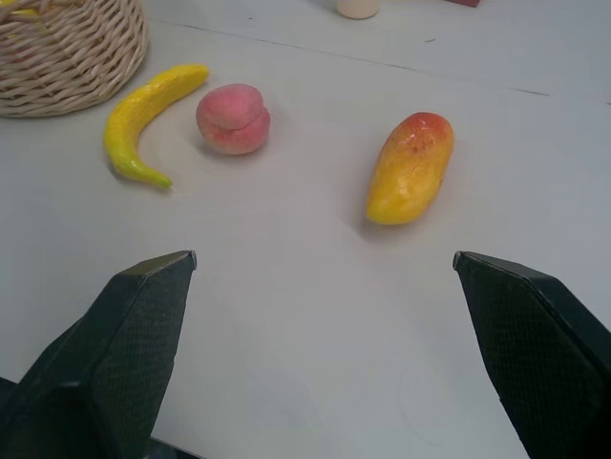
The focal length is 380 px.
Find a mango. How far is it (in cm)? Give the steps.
Pixel: (409, 167)
Edge pixels: (377, 158), (442, 181)
Span in the image = sqrt((442 - 377)^2 + (181 - 158)^2) = 69 px
True span: about 5.0 cm
Distance = focal length * true span / span in the image = 380 * 5.0 / 69 = 27.5 cm
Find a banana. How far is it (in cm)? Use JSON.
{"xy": [145, 113], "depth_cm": 34.4}
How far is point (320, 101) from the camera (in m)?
0.37
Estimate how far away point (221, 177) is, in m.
0.32
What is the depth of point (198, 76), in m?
0.37
